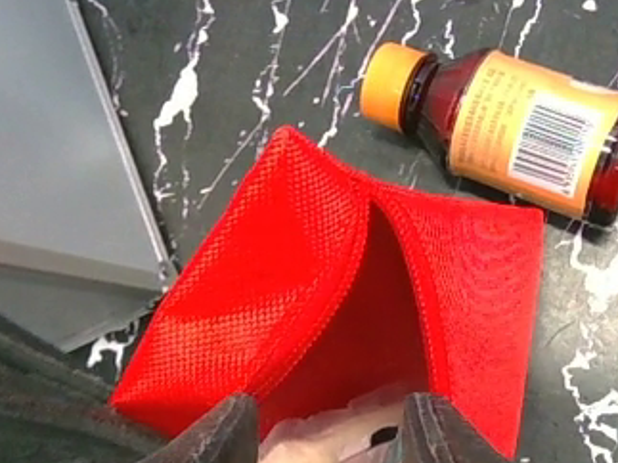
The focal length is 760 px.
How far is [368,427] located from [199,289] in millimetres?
75

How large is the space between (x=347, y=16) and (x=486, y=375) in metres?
0.18

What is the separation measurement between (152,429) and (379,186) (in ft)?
0.24

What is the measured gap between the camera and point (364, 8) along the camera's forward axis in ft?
1.03

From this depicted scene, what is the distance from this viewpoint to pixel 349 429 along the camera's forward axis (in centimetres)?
20.2

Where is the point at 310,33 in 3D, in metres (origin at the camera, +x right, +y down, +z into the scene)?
(0.001, -0.080, 0.319)

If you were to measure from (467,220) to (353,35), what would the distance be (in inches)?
5.86

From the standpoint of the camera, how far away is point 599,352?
0.26 metres

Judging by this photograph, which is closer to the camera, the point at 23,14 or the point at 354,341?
the point at 354,341

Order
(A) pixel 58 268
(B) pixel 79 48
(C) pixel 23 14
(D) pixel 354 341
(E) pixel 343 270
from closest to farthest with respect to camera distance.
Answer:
1. (E) pixel 343 270
2. (D) pixel 354 341
3. (A) pixel 58 268
4. (C) pixel 23 14
5. (B) pixel 79 48

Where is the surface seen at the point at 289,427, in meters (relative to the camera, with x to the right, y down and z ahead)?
(-0.005, 0.052, 0.198)

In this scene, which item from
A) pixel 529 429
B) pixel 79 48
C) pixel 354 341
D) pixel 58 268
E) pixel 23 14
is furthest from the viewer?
pixel 79 48

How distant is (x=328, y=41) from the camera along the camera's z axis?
1.036ft

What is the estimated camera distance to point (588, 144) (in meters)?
0.23

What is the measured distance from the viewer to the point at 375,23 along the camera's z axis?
1.017 ft

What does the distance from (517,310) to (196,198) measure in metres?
0.16

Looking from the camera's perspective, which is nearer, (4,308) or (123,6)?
(4,308)

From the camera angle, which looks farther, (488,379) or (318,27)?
(318,27)

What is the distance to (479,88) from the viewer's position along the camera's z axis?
248 millimetres

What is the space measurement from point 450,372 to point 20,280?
0.14m

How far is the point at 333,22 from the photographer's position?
0.32m

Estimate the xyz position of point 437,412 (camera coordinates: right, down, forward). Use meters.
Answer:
(0.022, 0.031, 0.125)

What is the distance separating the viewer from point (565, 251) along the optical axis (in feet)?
0.89
